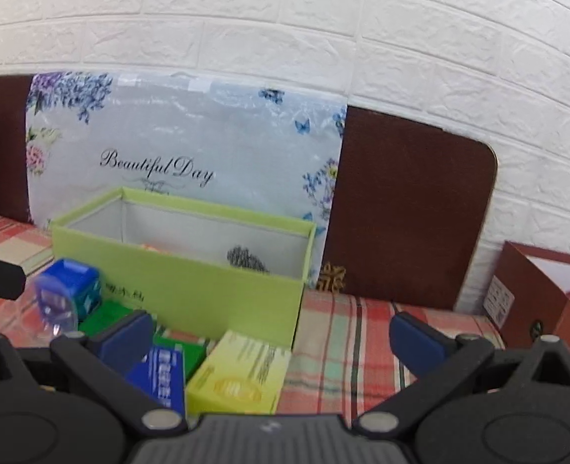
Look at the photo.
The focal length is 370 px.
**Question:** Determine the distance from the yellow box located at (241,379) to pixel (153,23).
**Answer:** 46.2cm

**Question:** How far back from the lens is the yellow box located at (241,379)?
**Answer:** 27.4cm

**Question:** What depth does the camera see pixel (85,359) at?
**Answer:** 7.3cm

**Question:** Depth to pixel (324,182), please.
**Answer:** 46.2cm

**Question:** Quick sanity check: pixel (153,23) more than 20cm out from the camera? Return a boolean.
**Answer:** true

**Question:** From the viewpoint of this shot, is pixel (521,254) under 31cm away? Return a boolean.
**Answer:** false

